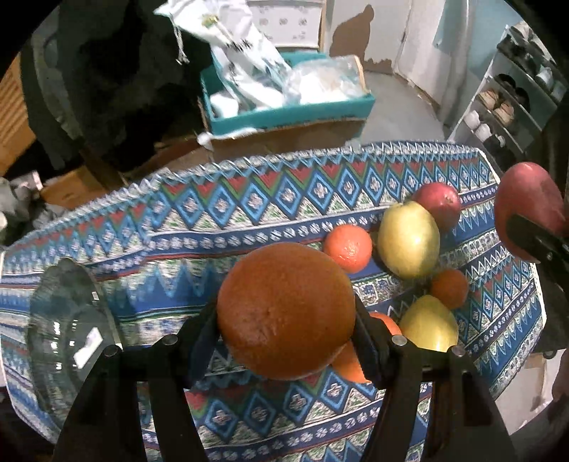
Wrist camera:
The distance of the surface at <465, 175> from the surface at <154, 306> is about 479 mm.
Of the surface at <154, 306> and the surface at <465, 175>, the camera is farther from the surface at <465, 175>.
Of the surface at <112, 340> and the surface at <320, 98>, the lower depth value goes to the surface at <112, 340>.
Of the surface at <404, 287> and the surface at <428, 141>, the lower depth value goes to the surface at <404, 287>.
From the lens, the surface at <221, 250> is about 205 mm away.
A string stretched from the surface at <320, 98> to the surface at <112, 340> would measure 524 mm.
